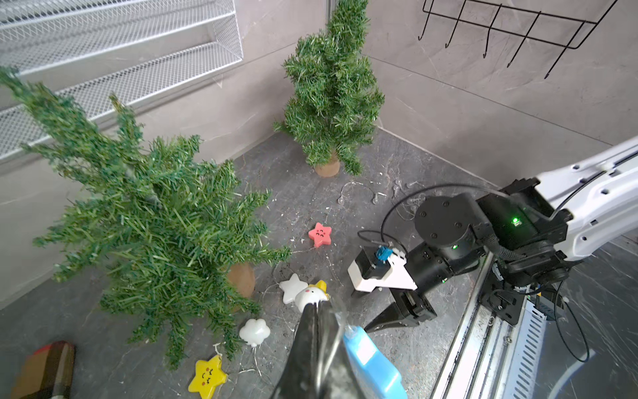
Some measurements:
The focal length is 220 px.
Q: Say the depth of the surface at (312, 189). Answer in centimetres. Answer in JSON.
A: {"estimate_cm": 64.8}
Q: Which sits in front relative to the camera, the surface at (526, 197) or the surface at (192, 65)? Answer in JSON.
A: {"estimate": "surface at (526, 197)"}
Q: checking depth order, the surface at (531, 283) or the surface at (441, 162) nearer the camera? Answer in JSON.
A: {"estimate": "surface at (531, 283)"}
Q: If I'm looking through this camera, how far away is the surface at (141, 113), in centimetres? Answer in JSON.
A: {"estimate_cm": 50.3}
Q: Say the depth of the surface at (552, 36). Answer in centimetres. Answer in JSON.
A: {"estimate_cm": 47.8}
